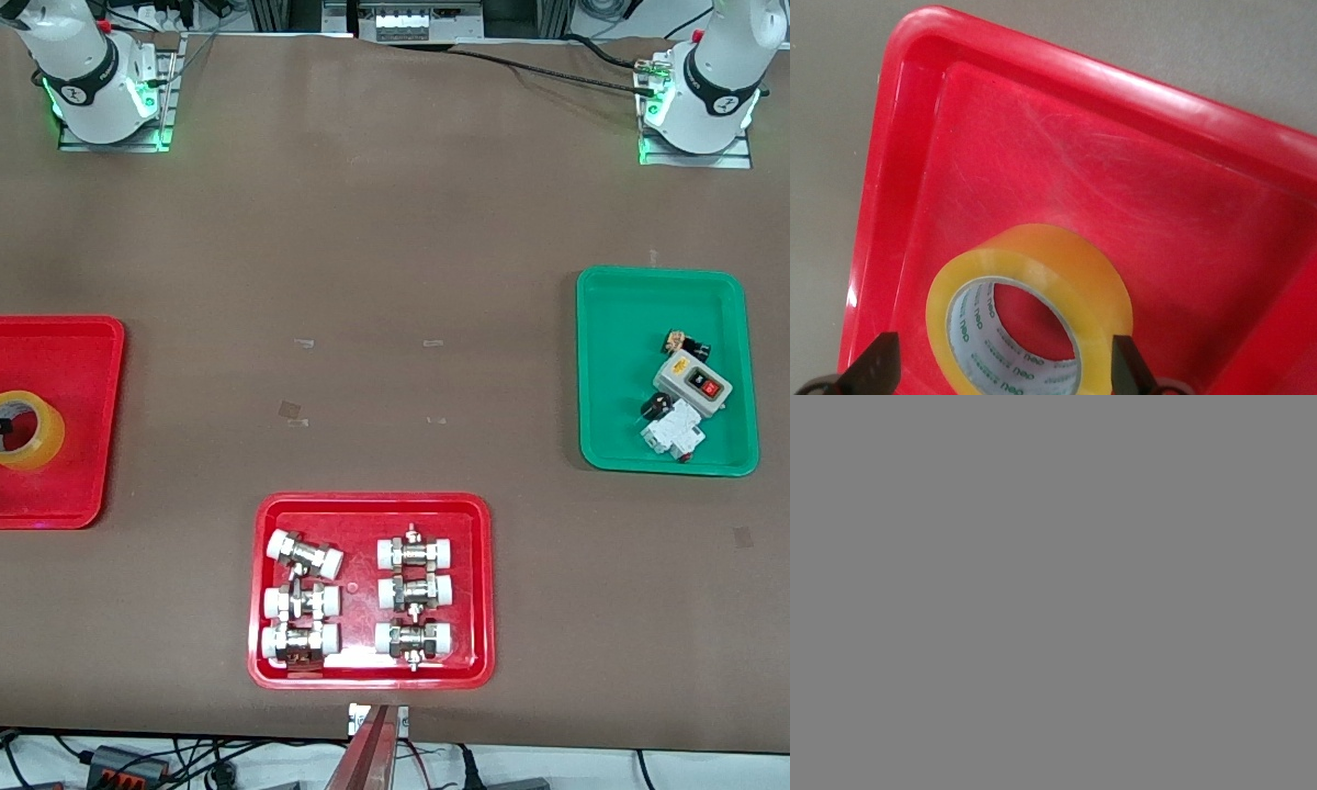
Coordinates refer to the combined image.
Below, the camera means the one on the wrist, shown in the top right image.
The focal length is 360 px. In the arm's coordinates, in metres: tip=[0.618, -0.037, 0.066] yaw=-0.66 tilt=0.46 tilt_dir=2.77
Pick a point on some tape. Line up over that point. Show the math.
Tape: at (1040, 266)
Where the gripper would land: (1061, 283)
Gap right in the image ~ 0.007 m (as if seen from straight overhead; perspective puts the point's pixel left of the landing spot)
Gap up in the image ~ 0.031 m
Image right, in the arm's axes = (cos(yaw), sin(yaw)) = (cos(-0.66), sin(-0.66)) = (0.790, -0.613)
Image up, in the arm's axes = (-sin(yaw), cos(yaw)) = (0.613, 0.790)
Move = gap right * image right + gap up * image up = 0.007 * (0.790, -0.613) + 0.031 * (0.613, 0.790) = (0.025, 0.020) m
Goal = tip + move = (0.618, -0.037) + (0.025, 0.020) = (0.643, -0.017) m
Distance to move = sqrt(0.025**2 + 0.020**2) = 0.032 m
Lined up to begin with (within 0.02 m)? 0.032 >= 0.02, so no
